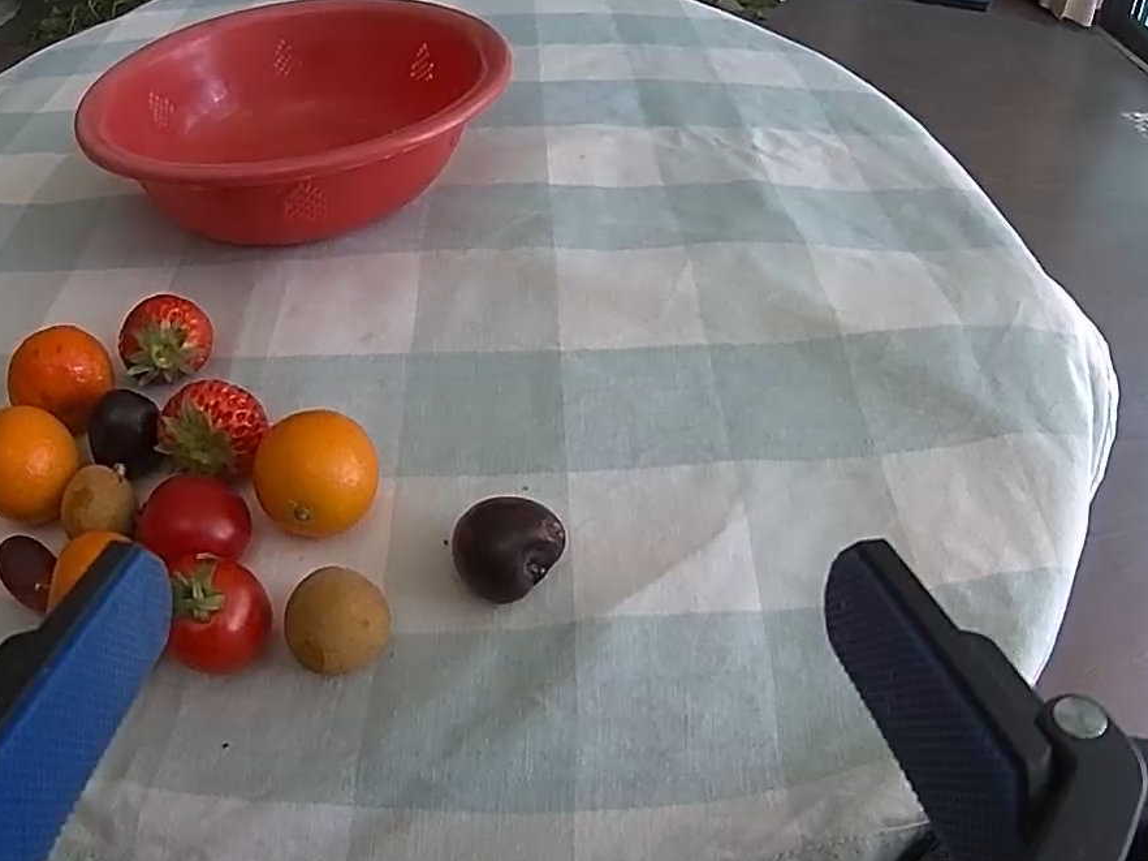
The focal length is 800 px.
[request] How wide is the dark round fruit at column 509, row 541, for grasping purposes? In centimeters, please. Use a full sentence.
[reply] The width of the dark round fruit at column 509, row 541 is 3.0 cm.
